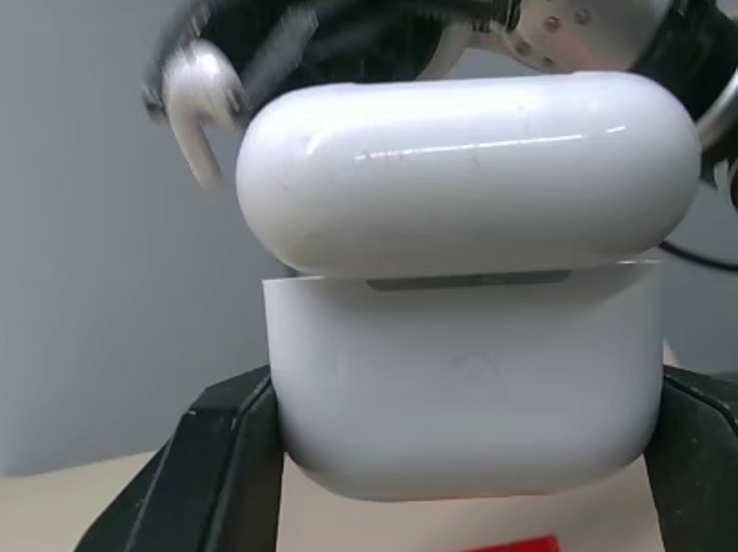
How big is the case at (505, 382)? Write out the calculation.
Actual size ≈ 4.7 cm
Edge pixels: (277, 393), (662, 376)
Apparent size = √((662 − 277)² + (393 − 376)²) = 385 px
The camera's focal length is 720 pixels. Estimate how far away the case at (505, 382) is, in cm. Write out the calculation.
Depth = focal length × actual size / apparent size = 720 × 4.7 / 385 = 8.8 cm
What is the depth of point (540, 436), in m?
0.085
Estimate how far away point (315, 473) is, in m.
0.089
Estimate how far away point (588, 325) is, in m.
0.084
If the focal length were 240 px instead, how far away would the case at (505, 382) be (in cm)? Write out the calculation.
Depth = focal length × actual size / apparent size = 240 × 4.7 / 385 = 2.9 cm
